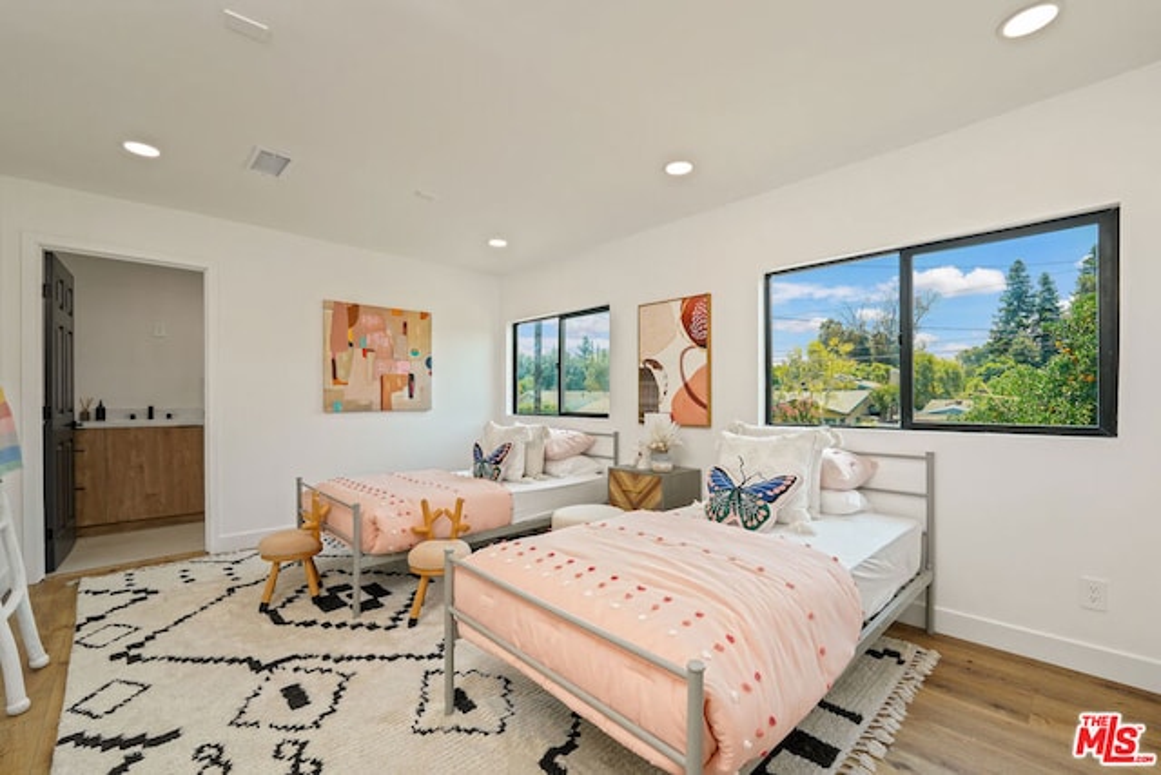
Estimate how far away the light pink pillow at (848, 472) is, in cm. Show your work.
Edges: (821, 469), (876, 469)
Actual size ~ 30.6 cm
Size in the image = 876 - 821 = 55 px
Focal length ~ 510 px
Distance from the camera = focal length * actual size / size in the image = 510 * 30.6 / 55 = 283.7 cm
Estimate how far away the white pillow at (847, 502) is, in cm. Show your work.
Edges: (819, 504), (869, 504)
Actual size ~ 26.2 cm
Size in the image = 869 - 819 = 50 px
Distance from the camera = focal length * actual size / size in the image = 510 * 26.2 / 50 = 267.2 cm
